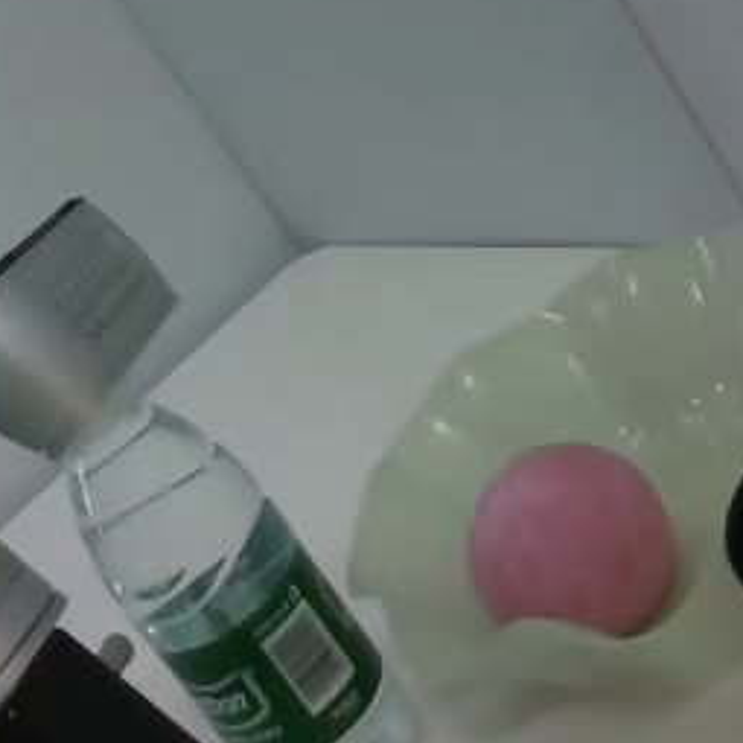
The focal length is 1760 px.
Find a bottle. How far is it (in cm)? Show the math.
Position in the image: (190, 549)
Edges: (170, 666), (311, 558)
Span in pixels = sqrt((311 - 170)**2 + (666 - 558)**2) = 178 px
Actual span ~ 5.6 cm
Depth = focal length * actual span / span in pixels = 1760 * 5.6 / 178 = 55.4 cm
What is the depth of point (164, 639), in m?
0.564
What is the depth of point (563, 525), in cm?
55.3
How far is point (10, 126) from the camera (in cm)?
100.7
